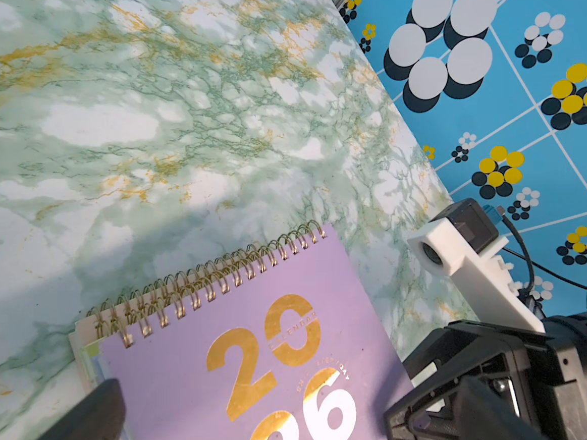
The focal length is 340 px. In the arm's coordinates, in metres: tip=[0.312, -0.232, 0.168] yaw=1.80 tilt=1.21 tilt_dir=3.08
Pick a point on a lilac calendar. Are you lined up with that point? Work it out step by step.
Lilac calendar: pixel (262, 388)
Spot straight below the gripper: (167, 426)
Error right in the picture: about 0.044 m
Error up in the picture: about 0.017 m
Picture right, in the arm's axes = (cos(yaw), sin(yaw)) = (cos(1.80), sin(1.80)) = (-0.227, 0.974)
Picture up, in the arm's axes = (-sin(yaw), cos(yaw)) = (-0.974, -0.227)
Move = error right * picture right + error up * picture up = 0.044 * (-0.227, 0.974) + 0.017 * (-0.974, -0.227) = (-0.027, 0.039) m
Goal = tip + move = (0.312, -0.232) + (-0.027, 0.039) = (0.285, -0.193) m
Distance to move = sqrt((-0.027)^2 + 0.039^2) = 0.047 m
Lined up (within 0.02 m)? 0.047 >= 0.02, so no
